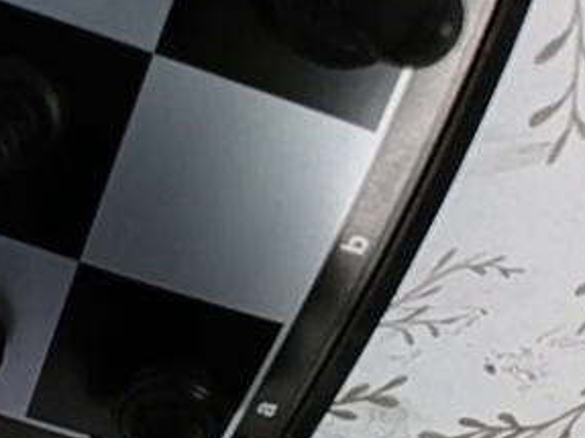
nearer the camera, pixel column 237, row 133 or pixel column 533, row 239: Pixel column 237, row 133.
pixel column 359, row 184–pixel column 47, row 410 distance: 60 mm.
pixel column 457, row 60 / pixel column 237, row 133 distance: 31 mm.
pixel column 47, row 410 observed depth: 105 mm.
